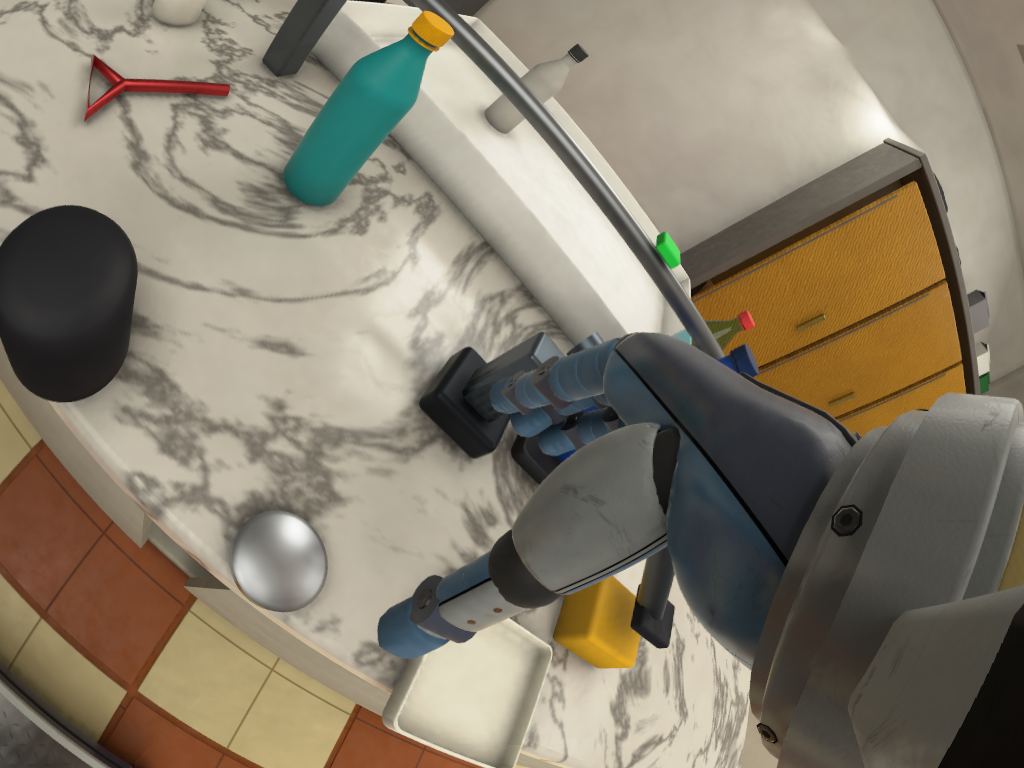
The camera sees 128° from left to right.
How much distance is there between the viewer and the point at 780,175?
7.411 ft

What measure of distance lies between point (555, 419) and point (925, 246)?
2656 mm

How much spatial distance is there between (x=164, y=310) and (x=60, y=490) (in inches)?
34.06

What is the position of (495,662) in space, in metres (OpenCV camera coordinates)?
(-0.014, 0.242, 0.350)

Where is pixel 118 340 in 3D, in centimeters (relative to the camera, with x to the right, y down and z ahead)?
(-22.6, -2.5, 19.5)

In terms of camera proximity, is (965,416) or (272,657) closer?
(965,416)

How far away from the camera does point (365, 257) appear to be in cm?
42.8

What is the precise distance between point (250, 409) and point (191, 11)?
0.488 metres

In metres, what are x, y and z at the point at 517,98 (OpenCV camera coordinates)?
(0.005, -0.271, 0.380)

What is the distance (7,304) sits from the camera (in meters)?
0.124

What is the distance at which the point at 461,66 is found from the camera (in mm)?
787

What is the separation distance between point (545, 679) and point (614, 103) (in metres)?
2.839

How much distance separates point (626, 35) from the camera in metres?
2.059

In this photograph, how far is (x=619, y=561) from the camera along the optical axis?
0.080m

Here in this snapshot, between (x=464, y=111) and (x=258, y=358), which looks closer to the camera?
(x=258, y=358)

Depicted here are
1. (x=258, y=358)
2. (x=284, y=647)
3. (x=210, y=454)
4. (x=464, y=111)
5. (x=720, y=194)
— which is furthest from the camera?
(x=720, y=194)

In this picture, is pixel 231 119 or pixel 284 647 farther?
pixel 284 647

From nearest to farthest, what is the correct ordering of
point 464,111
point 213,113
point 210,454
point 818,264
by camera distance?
1. point 210,454
2. point 213,113
3. point 464,111
4. point 818,264

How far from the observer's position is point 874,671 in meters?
0.025

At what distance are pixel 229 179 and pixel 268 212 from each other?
0.171 feet

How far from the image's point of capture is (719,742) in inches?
21.82

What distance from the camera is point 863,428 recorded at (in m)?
2.379

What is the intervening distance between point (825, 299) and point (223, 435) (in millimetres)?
2612
